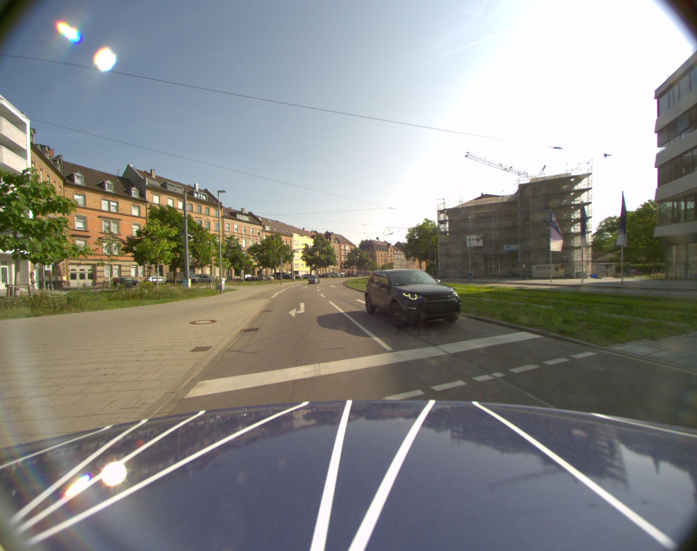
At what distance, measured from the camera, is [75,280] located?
124 feet

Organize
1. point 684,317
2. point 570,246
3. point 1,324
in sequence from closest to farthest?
point 684,317, point 1,324, point 570,246

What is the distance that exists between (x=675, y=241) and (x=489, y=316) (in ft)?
120

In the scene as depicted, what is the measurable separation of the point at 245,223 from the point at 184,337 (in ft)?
218

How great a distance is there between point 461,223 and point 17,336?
1911 inches

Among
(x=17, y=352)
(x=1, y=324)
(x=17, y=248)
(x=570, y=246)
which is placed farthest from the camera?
(x=570, y=246)

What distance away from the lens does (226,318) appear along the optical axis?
956cm

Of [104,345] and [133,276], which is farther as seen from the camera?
[133,276]

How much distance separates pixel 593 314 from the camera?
8115mm

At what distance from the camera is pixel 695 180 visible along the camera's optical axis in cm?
2159

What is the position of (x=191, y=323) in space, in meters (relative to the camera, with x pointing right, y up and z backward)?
(-5.50, -1.57, -8.49)

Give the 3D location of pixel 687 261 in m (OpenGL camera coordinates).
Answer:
(36.11, 1.81, -26.13)

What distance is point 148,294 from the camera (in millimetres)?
15497

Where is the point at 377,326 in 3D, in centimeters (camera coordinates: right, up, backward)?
(88, -153, -784)

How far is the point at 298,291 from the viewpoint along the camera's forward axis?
2518cm

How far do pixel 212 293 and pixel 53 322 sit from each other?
44.6 ft

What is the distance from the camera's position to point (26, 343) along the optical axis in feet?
19.1

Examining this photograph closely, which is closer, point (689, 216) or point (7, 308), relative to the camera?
point (7, 308)

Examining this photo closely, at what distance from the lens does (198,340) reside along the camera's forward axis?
6.41m

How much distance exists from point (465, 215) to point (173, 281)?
48029 millimetres

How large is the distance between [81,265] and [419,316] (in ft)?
179

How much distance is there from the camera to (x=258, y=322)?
9.10 m

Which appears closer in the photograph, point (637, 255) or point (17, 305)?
point (17, 305)
